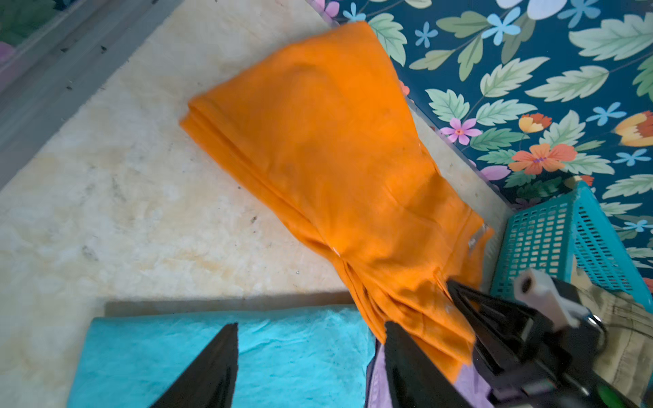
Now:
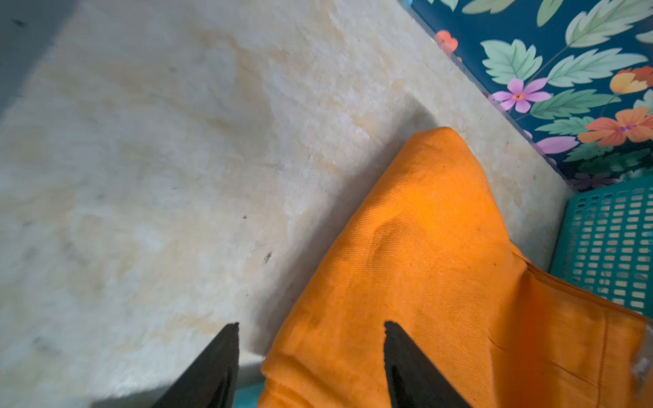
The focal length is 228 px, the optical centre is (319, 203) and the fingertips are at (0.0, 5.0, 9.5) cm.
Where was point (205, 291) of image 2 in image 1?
[205, 236]
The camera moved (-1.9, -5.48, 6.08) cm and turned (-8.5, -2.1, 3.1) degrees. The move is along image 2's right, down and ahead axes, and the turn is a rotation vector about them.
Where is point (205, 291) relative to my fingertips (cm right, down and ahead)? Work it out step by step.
Same point in image 1: (205, 236)
Lens distortion: small
With the camera's turn undone = (205, 236) rotated by (8.5, 2.1, -3.1) degrees = (218, 207)
Parallax in y = 207 - 291 = -84 px
Pixels from centre = 207 - 203 = 4 px
Depth = (focal length · move down - pixels from centre · move ahead) / parallax = (228 · (-5.48) - 4 · 6.08) / (-84) = (-1249.44 - 24.32) / (-84) = -1273.76 / (-84) = 15.2 cm
Right of the camera ≈ -7.5 cm
Down from the camera ≈ 5.4 cm
From the fingertips = (right, down, depth) - fingertips = (-7.5, 5.4, 15.2) - (0.0, 5.0, 9.5) = (-7.5, 0.4, 5.7) cm
Between the fingers? no
